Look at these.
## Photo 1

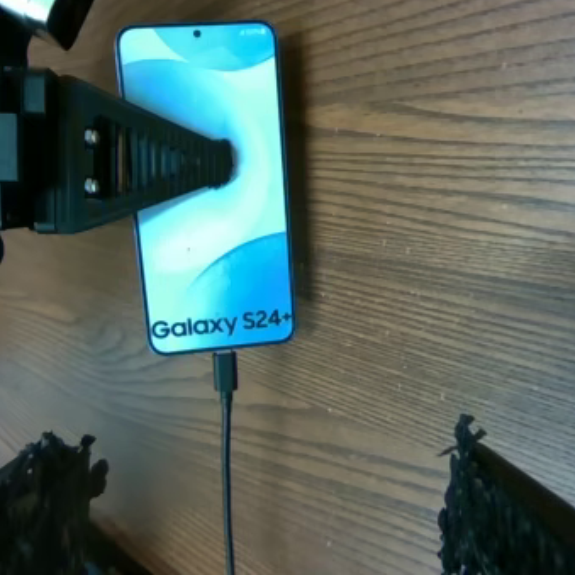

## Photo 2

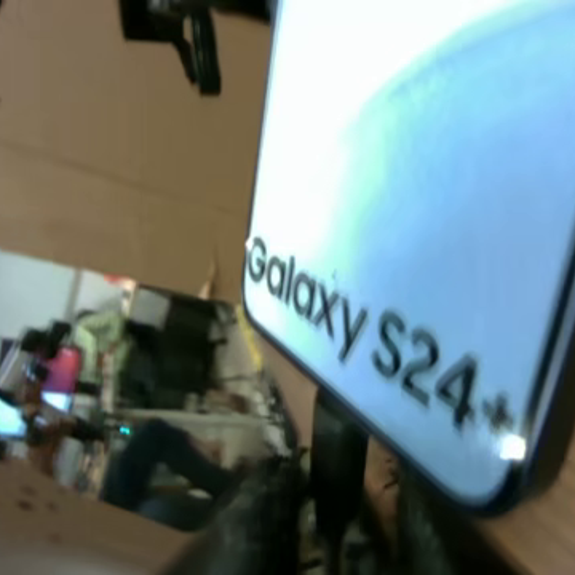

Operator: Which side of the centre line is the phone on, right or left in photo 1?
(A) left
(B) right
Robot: A
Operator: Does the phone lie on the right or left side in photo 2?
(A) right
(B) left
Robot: A
